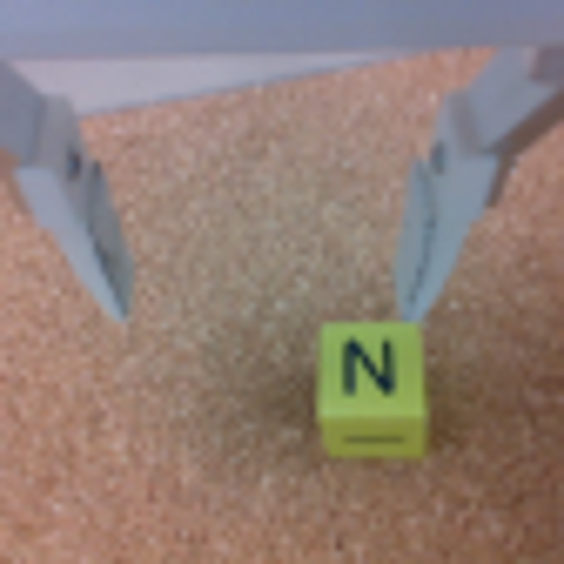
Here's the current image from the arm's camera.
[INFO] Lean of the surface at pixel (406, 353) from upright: 89 deg
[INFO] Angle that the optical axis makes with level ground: 57 deg
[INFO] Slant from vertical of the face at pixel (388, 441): 3 deg
